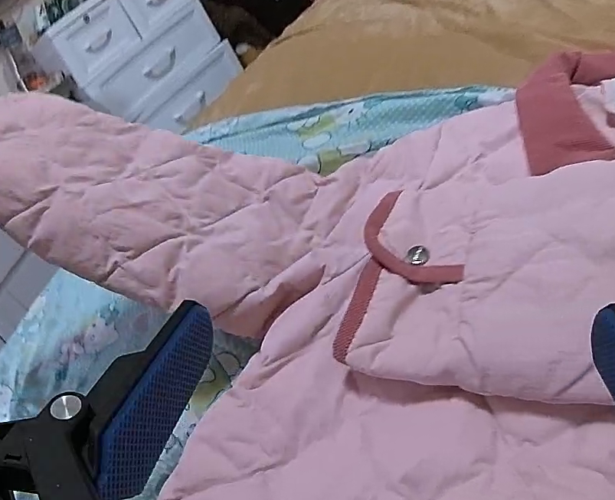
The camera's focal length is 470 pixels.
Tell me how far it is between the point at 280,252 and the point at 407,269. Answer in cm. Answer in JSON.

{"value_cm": 12.0}

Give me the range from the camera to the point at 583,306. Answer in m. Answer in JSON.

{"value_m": 0.189}

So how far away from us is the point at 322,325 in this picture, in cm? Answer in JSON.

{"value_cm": 33.4}

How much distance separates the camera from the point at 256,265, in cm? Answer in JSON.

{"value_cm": 35.8}

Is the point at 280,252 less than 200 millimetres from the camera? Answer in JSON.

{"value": false}

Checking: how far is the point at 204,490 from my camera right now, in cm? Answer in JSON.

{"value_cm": 28.0}

